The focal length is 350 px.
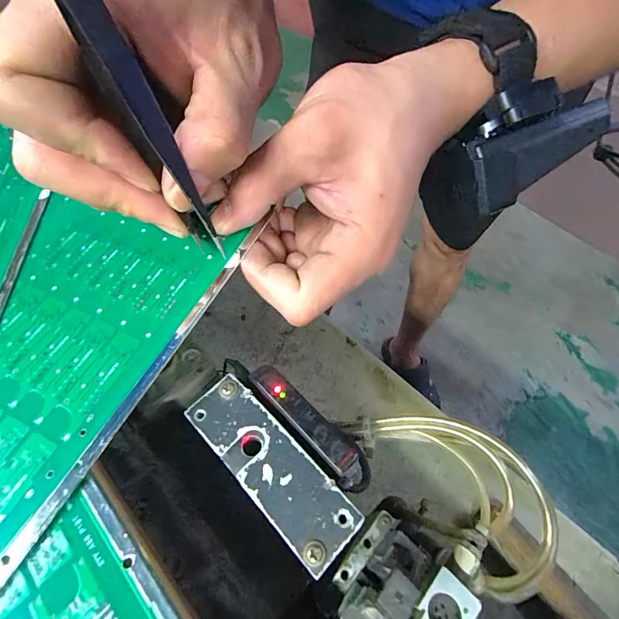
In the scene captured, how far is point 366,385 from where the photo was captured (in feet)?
1.064

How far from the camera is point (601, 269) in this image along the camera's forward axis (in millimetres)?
1265

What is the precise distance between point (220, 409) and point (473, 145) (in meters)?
0.166

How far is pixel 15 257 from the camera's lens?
15.9 cm

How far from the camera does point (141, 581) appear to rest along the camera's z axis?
10.3 cm

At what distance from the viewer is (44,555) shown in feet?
0.348

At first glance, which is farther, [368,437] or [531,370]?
[531,370]

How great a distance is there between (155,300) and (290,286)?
0.058 meters

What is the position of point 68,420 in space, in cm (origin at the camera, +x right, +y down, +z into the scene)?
(-8.5, 3.9, 12.4)

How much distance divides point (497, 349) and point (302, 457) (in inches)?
45.33

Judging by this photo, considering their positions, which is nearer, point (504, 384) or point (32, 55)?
point (32, 55)

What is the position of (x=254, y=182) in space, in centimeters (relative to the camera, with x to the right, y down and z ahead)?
(-2.3, -5.3, 14.6)

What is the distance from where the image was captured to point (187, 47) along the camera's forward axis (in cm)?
12.1

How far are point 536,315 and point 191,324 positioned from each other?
133.2cm

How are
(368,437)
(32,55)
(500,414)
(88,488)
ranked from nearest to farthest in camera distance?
1. (32,55)
2. (88,488)
3. (368,437)
4. (500,414)

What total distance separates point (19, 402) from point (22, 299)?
0.047 m

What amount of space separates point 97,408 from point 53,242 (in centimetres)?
9.0

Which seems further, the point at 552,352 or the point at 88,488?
the point at 552,352

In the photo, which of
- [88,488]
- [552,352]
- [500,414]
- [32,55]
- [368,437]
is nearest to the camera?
[32,55]

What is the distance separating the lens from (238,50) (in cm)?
12.8

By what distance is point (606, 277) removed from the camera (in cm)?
123.2

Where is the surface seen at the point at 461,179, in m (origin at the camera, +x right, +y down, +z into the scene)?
(0.077, -0.066, 0.177)

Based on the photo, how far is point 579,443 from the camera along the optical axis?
94.8 cm
